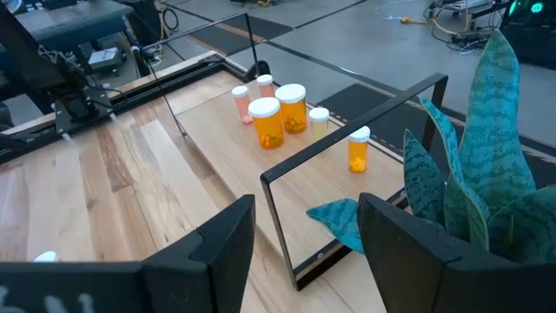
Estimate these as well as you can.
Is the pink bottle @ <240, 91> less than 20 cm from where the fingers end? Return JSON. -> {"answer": false}
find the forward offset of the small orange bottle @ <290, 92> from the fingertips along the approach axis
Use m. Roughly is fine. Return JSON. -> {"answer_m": 0.33}
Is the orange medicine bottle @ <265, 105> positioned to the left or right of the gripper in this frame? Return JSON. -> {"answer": "left"}
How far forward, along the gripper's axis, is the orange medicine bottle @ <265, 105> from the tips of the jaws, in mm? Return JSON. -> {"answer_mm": 298}
